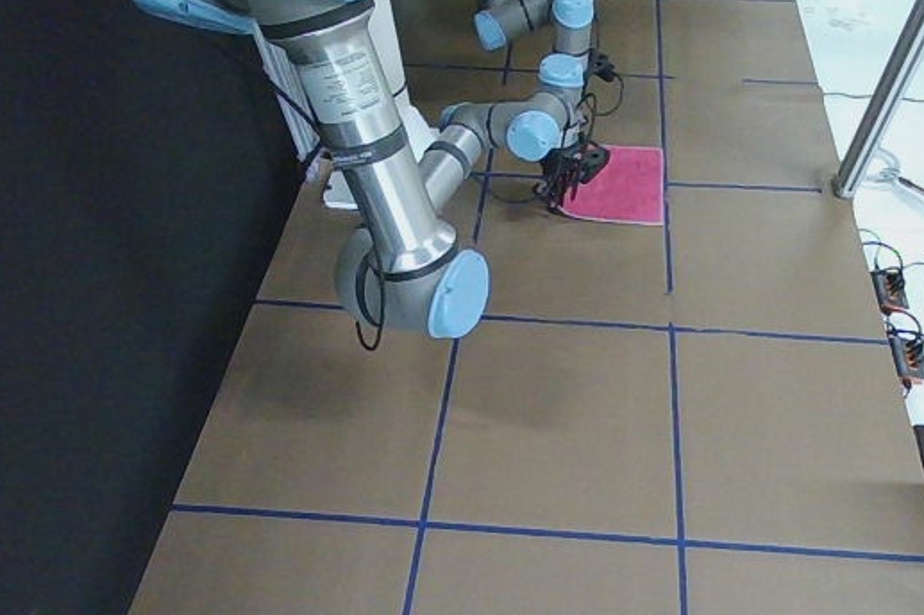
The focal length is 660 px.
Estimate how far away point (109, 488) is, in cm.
103.5
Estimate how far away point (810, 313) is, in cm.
125.8
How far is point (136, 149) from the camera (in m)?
1.008
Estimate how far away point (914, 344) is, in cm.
128.7
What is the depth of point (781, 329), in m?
1.233
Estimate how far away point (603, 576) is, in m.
0.979
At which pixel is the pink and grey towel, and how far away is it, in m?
(628, 186), 1.448 m
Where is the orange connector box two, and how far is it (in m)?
(907, 345), 1.290 m
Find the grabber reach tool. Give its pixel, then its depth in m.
(882, 167), 1.631 m
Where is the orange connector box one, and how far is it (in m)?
(890, 286), 1.374 m
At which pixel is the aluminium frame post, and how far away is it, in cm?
(878, 117), 126.4 cm
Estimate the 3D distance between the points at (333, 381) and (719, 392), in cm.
68.4
